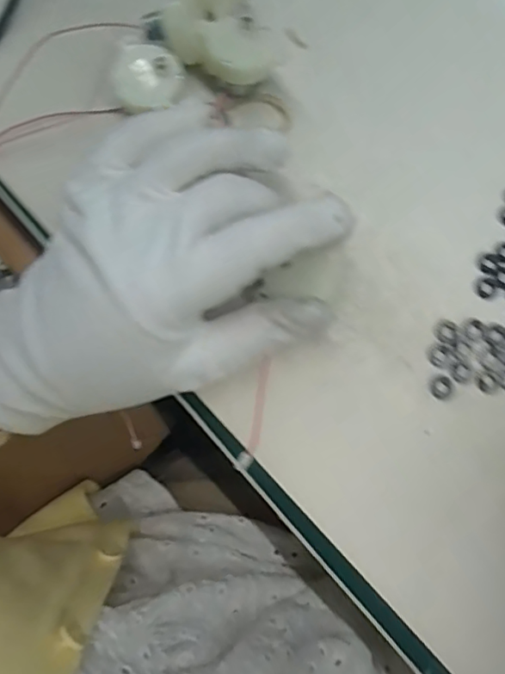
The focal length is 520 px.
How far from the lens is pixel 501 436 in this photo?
227 mm

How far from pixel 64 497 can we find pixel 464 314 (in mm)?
283

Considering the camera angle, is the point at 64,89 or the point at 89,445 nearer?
the point at 64,89

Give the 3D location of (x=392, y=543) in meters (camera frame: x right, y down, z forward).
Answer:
(0.062, 0.087, 0.235)

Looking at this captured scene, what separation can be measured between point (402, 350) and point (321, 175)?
0.090m

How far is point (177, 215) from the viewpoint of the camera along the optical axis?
0.197 m

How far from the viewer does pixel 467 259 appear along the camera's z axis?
235 millimetres

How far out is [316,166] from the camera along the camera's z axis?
238 millimetres

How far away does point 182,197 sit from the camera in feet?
0.656

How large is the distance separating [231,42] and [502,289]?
173mm

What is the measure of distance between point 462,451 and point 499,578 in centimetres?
5.2

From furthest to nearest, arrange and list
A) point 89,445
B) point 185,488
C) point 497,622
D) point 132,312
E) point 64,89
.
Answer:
1. point 185,488
2. point 89,445
3. point 64,89
4. point 497,622
5. point 132,312

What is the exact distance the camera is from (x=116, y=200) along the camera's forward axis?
0.204m

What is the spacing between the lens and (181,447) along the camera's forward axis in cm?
43.1

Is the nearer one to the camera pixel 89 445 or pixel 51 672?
pixel 51 672

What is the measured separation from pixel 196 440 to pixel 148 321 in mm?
247

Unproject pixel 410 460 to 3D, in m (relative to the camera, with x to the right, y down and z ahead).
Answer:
(0.071, 0.053, 0.234)

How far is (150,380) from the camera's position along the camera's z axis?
8.54 inches

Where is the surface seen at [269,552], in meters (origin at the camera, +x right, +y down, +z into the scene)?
(0.014, 0.138, 0.372)

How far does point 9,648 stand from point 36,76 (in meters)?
0.237

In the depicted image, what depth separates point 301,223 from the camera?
0.655ft

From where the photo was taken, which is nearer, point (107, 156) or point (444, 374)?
point (107, 156)

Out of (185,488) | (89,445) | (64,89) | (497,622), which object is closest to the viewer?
(497,622)
